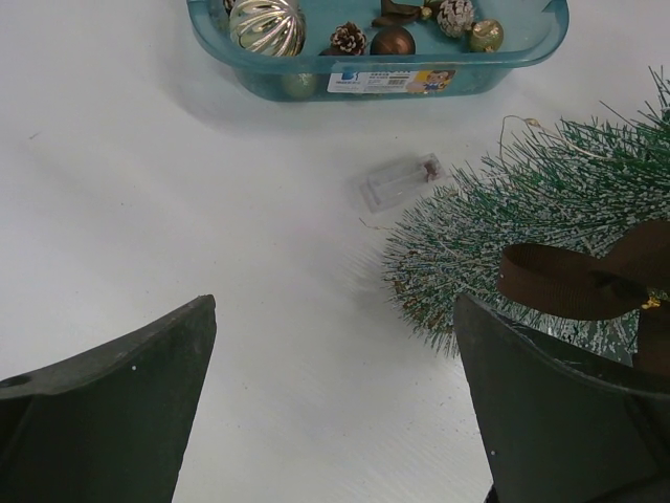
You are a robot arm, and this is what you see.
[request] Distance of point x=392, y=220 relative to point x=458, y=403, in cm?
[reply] 17.9 centimetres
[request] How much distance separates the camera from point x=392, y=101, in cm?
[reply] 45.2 centimetres
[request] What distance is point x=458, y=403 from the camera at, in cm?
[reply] 35.5 centimetres
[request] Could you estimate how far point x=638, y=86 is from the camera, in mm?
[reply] 498 millimetres
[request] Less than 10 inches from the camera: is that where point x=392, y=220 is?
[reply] no
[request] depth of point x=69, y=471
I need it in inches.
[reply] 2.7 inches
